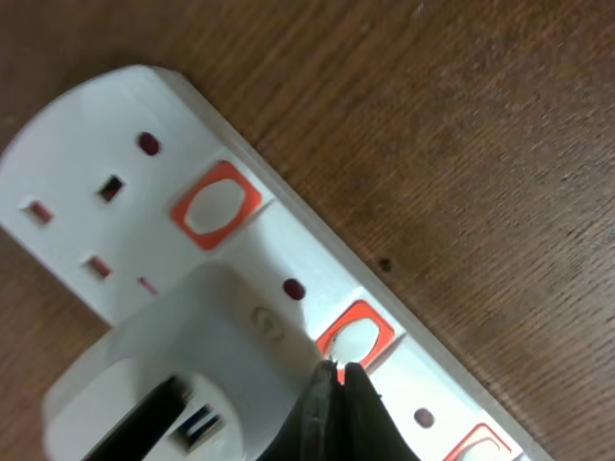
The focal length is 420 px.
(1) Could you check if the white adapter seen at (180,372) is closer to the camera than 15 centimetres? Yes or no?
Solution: yes
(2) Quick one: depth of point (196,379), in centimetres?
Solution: about 8.9 centimetres
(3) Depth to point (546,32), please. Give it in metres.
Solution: about 0.111 metres
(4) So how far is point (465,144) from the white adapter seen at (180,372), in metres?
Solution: about 0.099 metres
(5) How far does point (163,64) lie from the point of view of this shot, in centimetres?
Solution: about 13.5 centimetres
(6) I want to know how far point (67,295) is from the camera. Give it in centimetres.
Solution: about 16.8 centimetres
